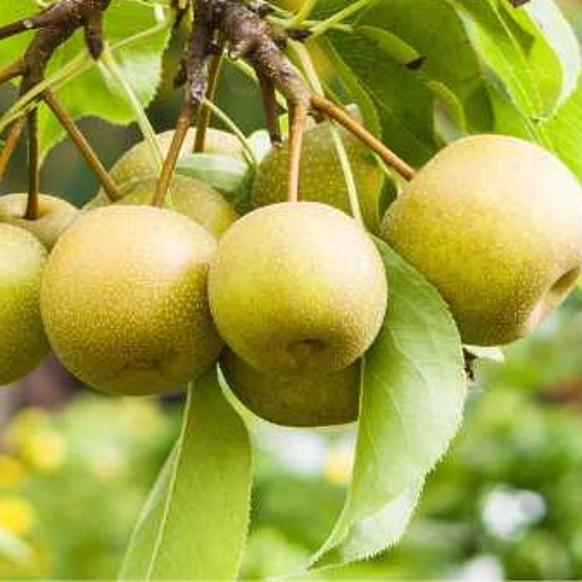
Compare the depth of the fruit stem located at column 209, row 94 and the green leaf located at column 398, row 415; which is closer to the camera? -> The green leaf.
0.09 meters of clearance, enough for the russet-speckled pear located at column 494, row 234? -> Yes.
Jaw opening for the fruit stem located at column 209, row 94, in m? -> 0.004 meters.
